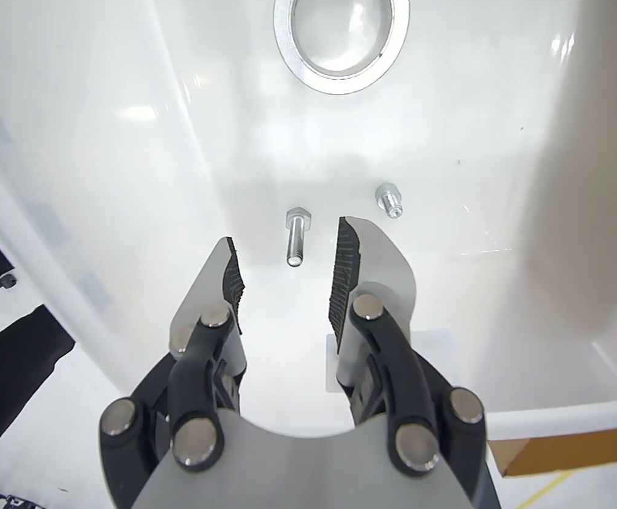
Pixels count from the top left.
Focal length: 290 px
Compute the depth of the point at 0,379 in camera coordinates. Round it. about 59 cm
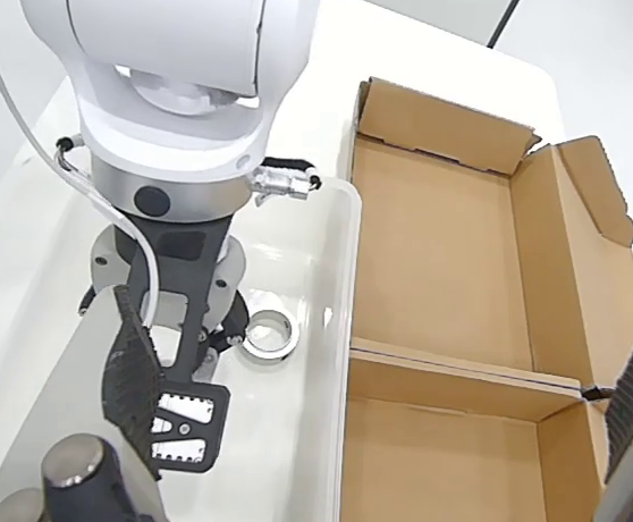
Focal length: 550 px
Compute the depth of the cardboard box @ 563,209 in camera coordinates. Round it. about 55 cm
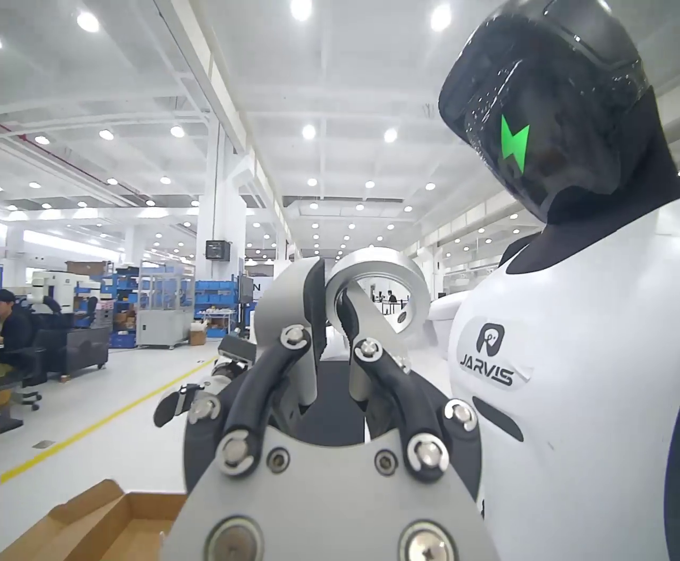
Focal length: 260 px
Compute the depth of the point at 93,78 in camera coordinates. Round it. about 446 cm
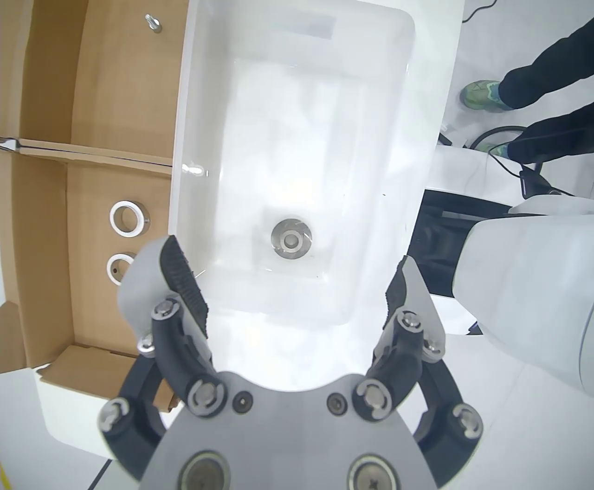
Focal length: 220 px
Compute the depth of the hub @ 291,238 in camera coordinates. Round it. about 29 cm
